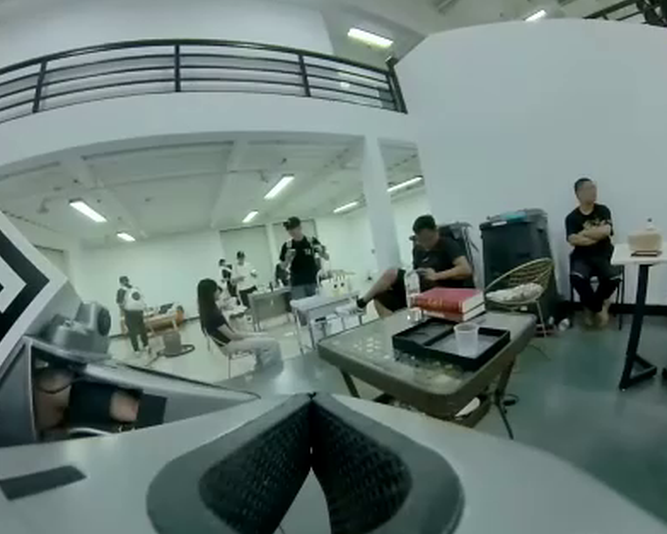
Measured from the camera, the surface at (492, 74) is 233 centimetres away.
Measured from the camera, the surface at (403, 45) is 455 centimetres away.
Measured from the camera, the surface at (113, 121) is 171 centimetres away.
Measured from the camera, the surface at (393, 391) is 65 centimetres away.
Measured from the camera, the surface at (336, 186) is 528 centimetres away.
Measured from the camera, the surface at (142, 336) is 390 centimetres away.
